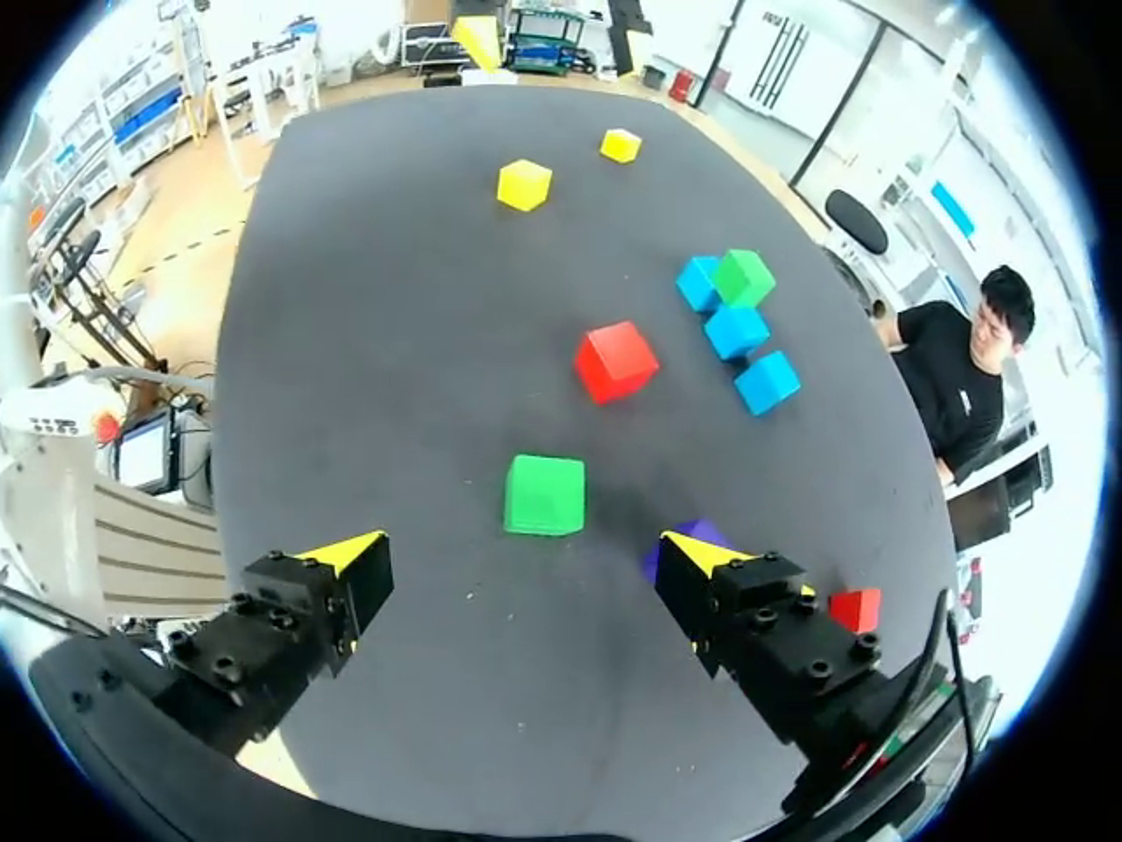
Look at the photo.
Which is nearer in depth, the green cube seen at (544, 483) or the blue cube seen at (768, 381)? The green cube, by the look of it.
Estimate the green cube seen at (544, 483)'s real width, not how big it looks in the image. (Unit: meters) 0.031m
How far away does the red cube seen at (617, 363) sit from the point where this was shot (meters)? Maybe 0.179m.
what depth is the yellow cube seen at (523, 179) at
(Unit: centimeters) The yellow cube seen at (523, 179) sits about 24.3cm away.
